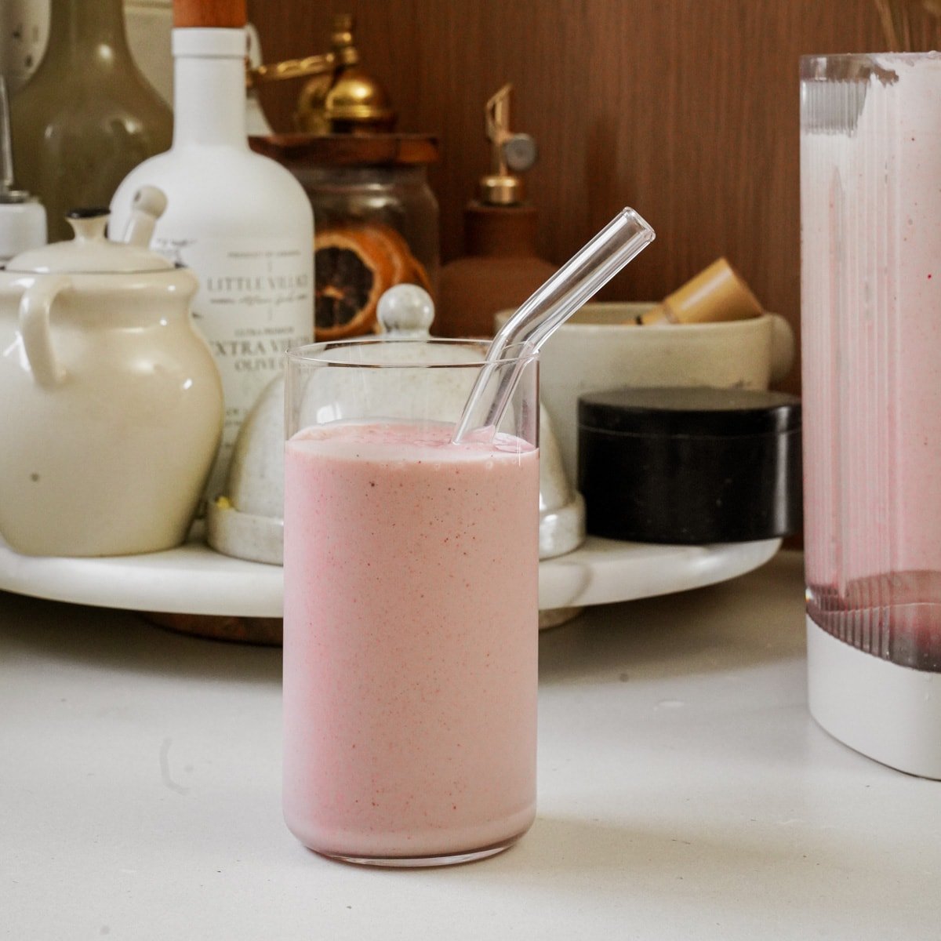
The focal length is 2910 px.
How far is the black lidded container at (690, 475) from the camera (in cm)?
115.0
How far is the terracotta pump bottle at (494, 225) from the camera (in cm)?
133.9
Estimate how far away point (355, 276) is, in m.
1.296
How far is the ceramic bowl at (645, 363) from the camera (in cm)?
120.9
